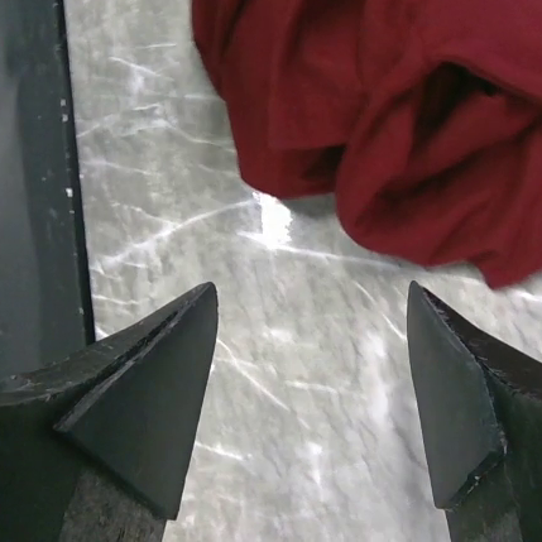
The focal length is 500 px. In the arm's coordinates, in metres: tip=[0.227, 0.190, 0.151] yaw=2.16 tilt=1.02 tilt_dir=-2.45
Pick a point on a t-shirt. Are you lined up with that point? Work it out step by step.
T-shirt: pixel (444, 100)
Going straight down, the gripper lands at: (362, 302)
Error right in the picture ≈ 0.046 m
Error up in the picture ≈ 0.093 m
Picture right, in the arm's axes = (cos(yaw), sin(yaw)) = (cos(2.16), sin(2.16)) = (-0.556, 0.831)
Picture up, in the arm's axes = (-sin(yaw), cos(yaw)) = (-0.831, -0.556)
Move = error right × picture right + error up × picture up = 0.046 × (-0.556, 0.831) + 0.093 × (-0.831, -0.556) = (-0.103, -0.013) m
New position = tip + move = (0.227, 0.190) + (-0.103, -0.013) = (0.124, 0.177) m
Distance to move = √((-0.103)² + (-0.013)²) = 0.104 m
Lined up (within 0.02 m)? 0.104 ≥ 0.02, so no
